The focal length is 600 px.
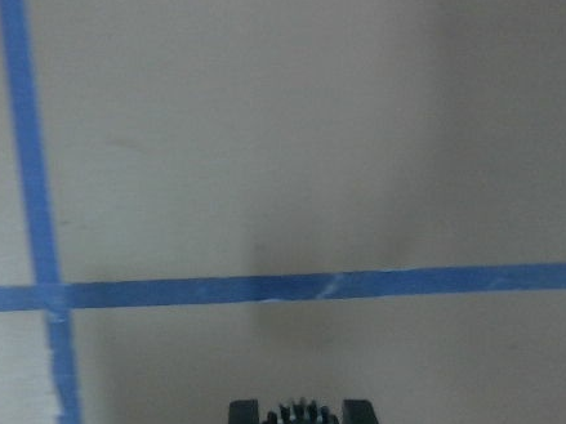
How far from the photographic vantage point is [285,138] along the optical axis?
21.7 centimetres

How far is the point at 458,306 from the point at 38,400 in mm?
164

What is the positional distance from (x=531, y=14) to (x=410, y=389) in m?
0.144

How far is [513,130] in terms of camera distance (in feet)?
0.721

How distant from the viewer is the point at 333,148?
0.218 m

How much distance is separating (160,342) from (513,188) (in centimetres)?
14.3

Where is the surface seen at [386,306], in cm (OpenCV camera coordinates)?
(3.9, 3.5, 22.5)

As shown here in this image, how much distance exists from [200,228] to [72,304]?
0.185 ft

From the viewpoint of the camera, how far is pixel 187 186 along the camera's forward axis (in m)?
0.217

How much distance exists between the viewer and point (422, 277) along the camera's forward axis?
0.736 ft

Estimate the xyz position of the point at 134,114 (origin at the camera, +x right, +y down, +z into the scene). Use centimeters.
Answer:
(-5.4, -3.5, 21.4)

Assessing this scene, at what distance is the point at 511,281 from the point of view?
0.226 m

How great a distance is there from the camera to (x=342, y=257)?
222mm

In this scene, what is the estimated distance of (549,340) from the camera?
22.9 centimetres

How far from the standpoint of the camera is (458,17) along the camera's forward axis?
215 millimetres

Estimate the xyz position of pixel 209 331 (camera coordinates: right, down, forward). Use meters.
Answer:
(-0.028, 0.045, 0.223)

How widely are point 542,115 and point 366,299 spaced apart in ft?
0.301

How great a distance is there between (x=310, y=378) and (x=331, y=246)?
0.051m
